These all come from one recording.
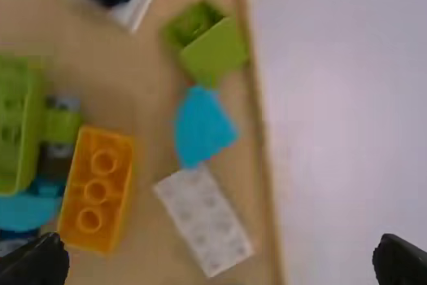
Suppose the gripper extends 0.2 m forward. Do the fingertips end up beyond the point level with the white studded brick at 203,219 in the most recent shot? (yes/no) yes
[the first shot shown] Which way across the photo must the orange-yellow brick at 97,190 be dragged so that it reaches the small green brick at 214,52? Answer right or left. right
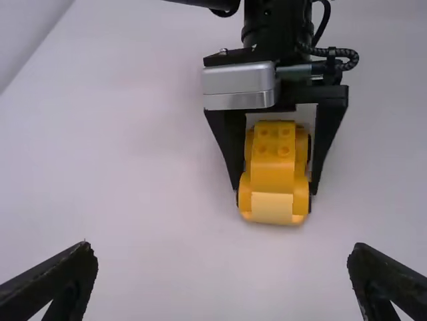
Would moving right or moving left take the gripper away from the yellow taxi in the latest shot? left
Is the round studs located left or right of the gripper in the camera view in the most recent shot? right
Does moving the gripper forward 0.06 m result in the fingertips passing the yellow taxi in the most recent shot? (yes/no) no
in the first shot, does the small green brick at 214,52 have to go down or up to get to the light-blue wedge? down
